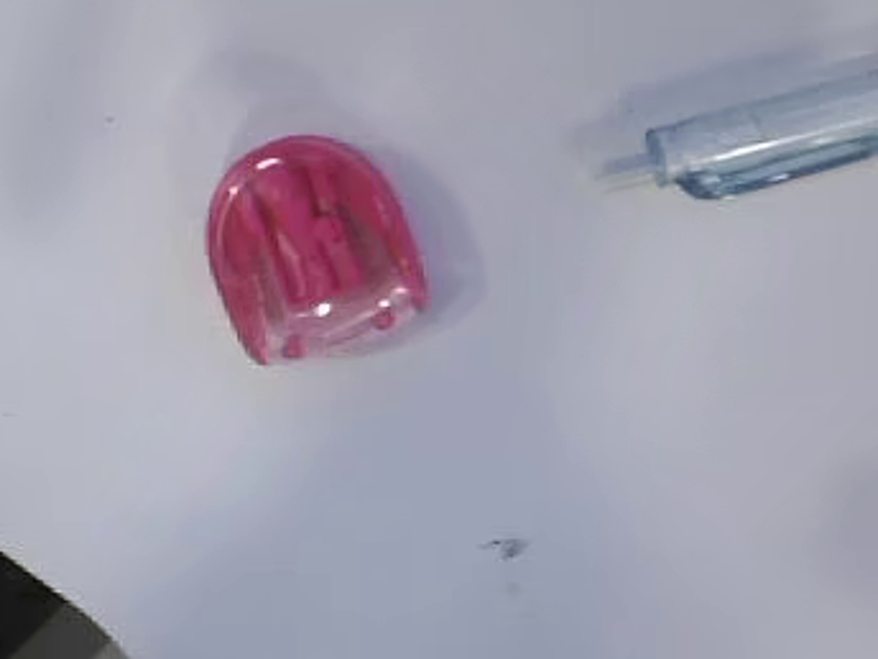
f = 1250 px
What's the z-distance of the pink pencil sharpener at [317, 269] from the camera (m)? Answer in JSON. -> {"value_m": 0.229}
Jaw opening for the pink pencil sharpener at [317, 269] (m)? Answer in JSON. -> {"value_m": 0.036}
